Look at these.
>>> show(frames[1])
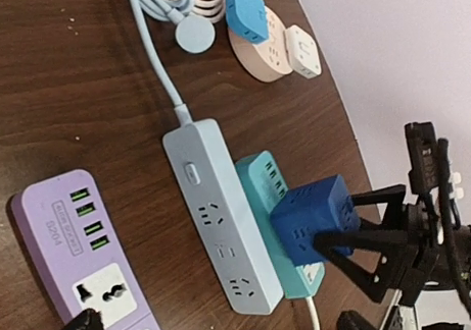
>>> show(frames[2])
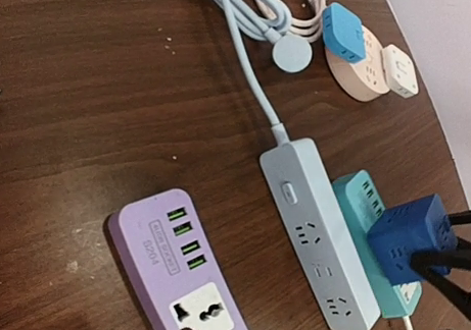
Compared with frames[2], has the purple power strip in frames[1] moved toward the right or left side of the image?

left

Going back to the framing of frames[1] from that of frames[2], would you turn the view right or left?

right

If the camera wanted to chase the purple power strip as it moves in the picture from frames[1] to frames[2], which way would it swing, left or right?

right

